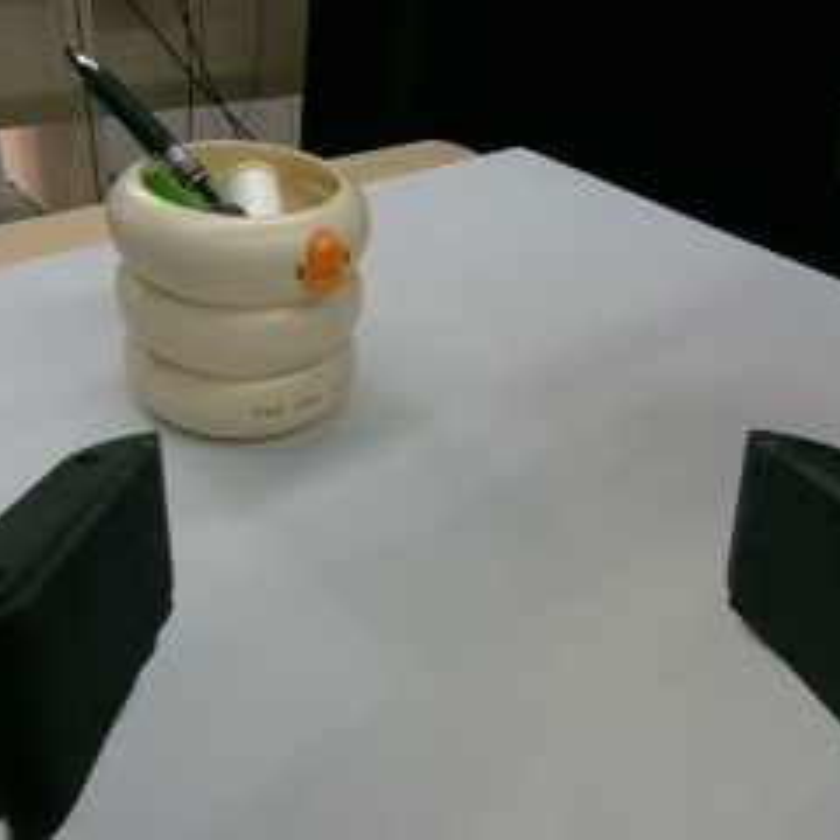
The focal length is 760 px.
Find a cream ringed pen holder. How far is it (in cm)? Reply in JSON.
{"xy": [236, 285], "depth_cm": 27.1}
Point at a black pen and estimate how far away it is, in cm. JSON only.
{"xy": [106, 89], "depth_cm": 29.6}
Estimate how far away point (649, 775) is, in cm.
22.6
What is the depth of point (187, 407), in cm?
30.9
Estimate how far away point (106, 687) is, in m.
0.077
